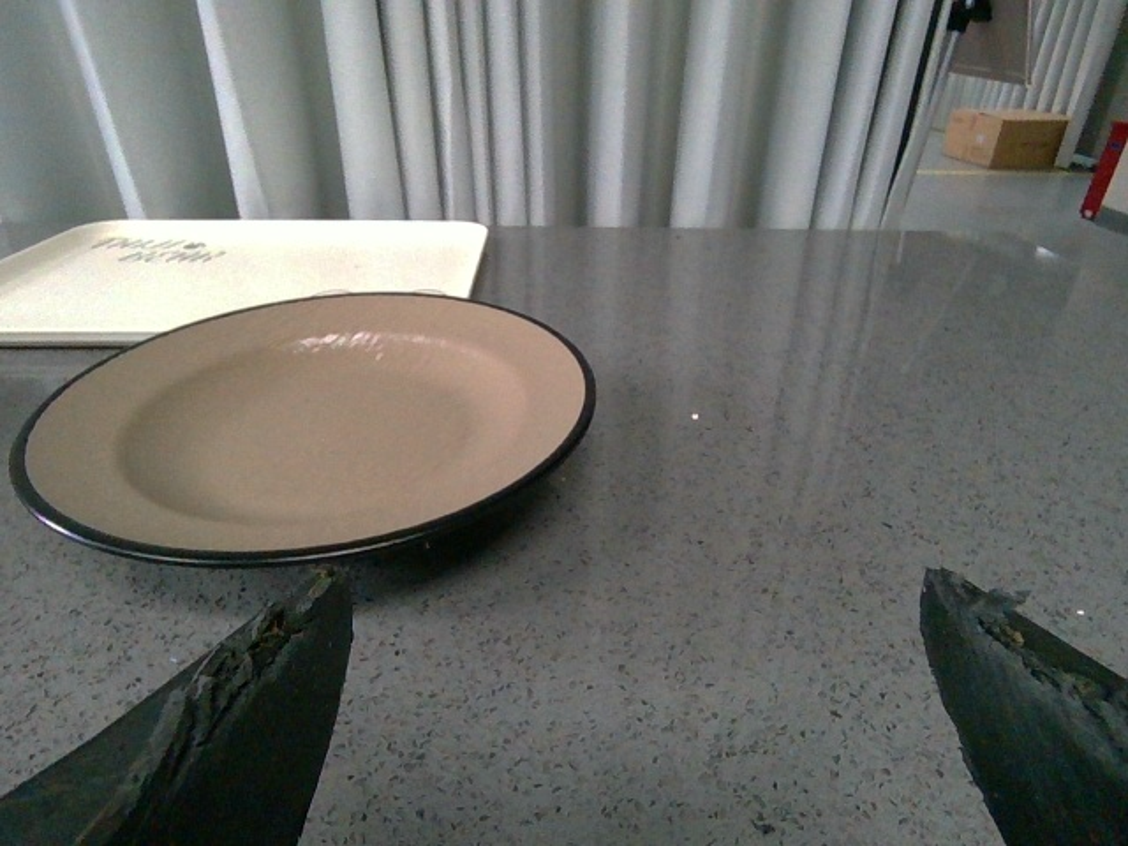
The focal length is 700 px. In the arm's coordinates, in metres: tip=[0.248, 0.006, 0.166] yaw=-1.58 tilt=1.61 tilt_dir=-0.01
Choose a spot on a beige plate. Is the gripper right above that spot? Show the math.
Beige plate: pixel (298, 423)
Spot straight below the gripper: below the image
Error right in the image: about -0.134 m
Error up in the image: about 0.209 m
Image right, in the arm's axes = (cos(yaw), sin(yaw)) = (cos(-1.58), sin(-1.58)) = (-0.009, -1.000)
Image up, in the arm's axes = (-sin(yaw), cos(yaw)) = (1.000, -0.009)
Move = error right * image right + error up * image up = -0.134 * (-0.009, -1.000) + 0.209 * (1.000, -0.009) = (0.210, 0.132) m
Goal = tip + move = (0.248, 0.006) + (0.210, 0.132) = (0.458, 0.138) m
Length of the move = sqrt(0.210^2 + 0.132^2) = 0.248 m
Lined up (within 0.02 m)? 0.248 >= 0.02, so no
